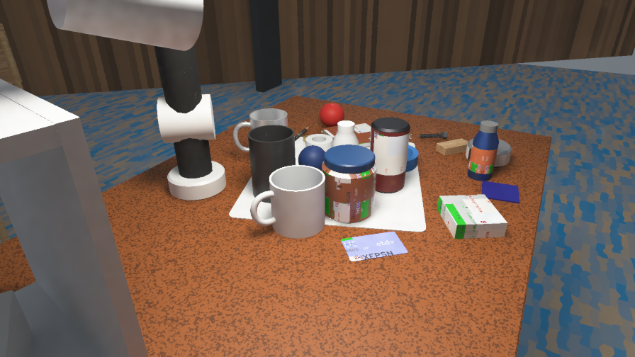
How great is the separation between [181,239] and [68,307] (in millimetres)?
197

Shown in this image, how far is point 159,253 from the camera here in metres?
0.608

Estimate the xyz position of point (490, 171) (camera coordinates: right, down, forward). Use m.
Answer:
(0.323, -0.013, 0.787)

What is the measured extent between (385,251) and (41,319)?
435 mm

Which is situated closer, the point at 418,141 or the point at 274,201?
the point at 274,201

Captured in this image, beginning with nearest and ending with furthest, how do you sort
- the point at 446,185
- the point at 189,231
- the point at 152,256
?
1. the point at 152,256
2. the point at 189,231
3. the point at 446,185

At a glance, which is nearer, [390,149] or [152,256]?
[152,256]

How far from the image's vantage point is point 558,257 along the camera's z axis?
5.626 feet

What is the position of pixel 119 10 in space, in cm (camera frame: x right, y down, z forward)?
(-14.9, -12.6, 31.8)

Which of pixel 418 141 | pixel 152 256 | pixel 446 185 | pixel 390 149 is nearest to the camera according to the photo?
pixel 152 256

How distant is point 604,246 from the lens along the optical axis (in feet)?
5.819

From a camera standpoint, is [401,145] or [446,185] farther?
[446,185]

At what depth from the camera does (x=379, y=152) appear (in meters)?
0.717

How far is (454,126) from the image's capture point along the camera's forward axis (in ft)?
3.416

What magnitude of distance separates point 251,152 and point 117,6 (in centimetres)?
39.5

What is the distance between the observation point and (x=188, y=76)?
2.134ft

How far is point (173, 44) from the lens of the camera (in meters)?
0.366

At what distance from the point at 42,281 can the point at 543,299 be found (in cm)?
154.6

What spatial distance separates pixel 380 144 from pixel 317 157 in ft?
0.424

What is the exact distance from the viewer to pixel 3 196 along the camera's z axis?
1.525 ft

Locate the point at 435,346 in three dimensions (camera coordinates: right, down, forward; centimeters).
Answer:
(12.9, 18.3, 46.2)

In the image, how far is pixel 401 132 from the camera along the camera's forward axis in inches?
27.37

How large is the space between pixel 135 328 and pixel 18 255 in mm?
377
